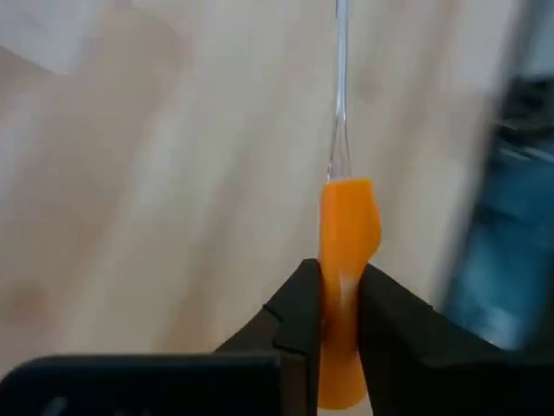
deeper of point (388, 213) and point (278, 39): point (388, 213)
point (239, 87) z-depth (centimetres): 24.0
point (317, 321) or point (248, 316) nearer camera: point (317, 321)
point (274, 282) z distance from camera (centimetres): 25.0
point (248, 316) to point (274, 282) straight line (centimetres): 2.7
point (388, 213) to point (186, 266) dist (centimetres): 16.4
3D dist point (239, 87) to point (278, 39) (centimetres): 4.6
range to point (186, 266) (centimetres): 22.3
